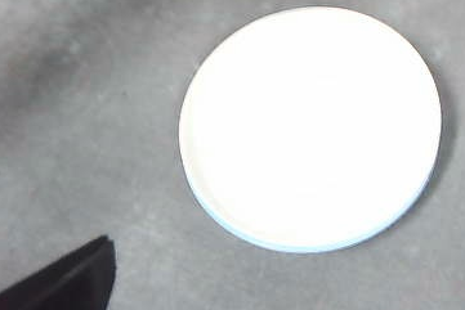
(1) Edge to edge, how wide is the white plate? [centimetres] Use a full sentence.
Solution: The real-world width of the white plate is close to 20.6 cm.
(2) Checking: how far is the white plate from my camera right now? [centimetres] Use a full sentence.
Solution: Relative to the camera, the white plate sits at a depth of 48.1 cm.
